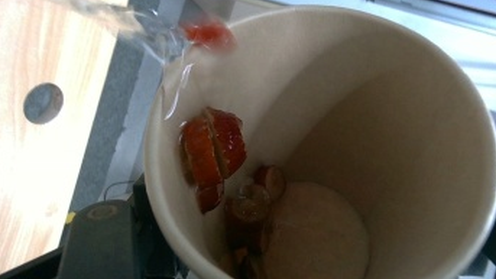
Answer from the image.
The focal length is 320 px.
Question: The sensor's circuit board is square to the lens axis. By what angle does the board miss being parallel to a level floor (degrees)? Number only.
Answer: 76

